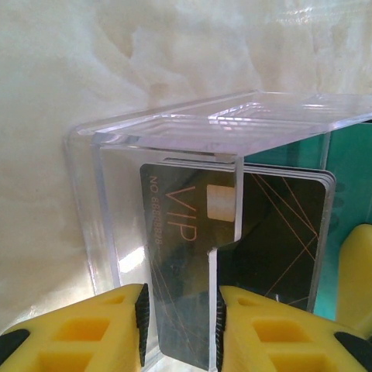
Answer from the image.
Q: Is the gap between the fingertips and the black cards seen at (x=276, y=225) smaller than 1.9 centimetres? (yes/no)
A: no
